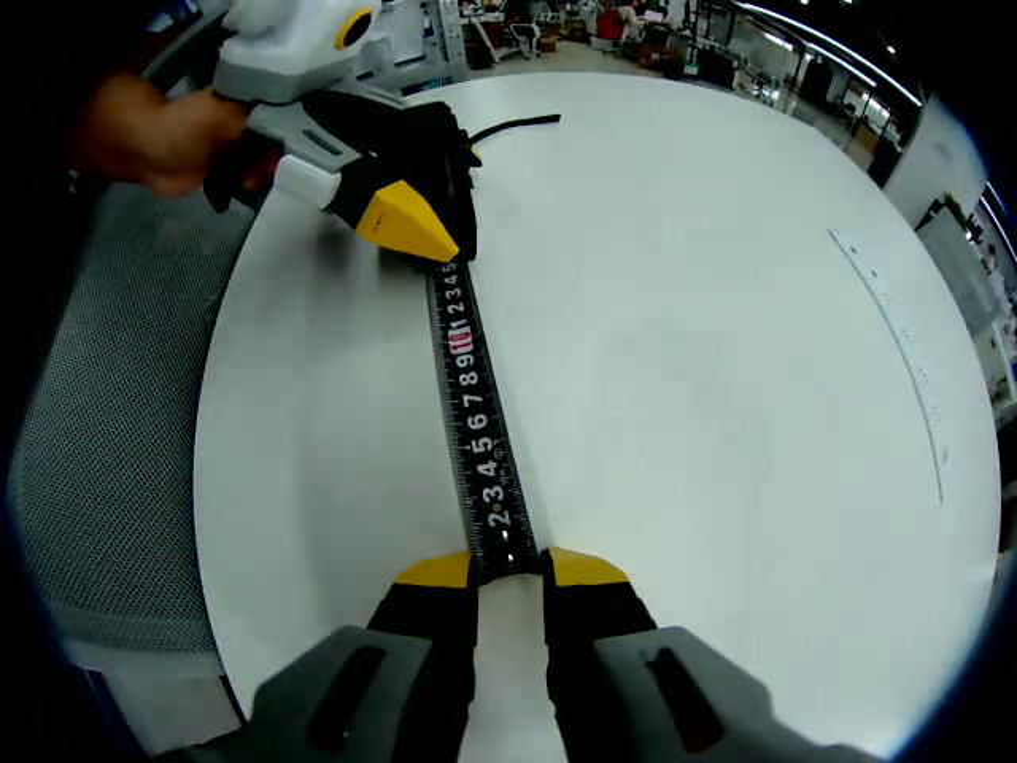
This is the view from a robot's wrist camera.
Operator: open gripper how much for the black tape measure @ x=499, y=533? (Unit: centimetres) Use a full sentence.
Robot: The breadth of the black tape measure @ x=499, y=533 is about 2.3 centimeters.
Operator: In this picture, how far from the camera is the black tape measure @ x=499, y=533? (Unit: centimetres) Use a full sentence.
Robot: Measured from the camera, the black tape measure @ x=499, y=533 is 11.2 centimeters away.
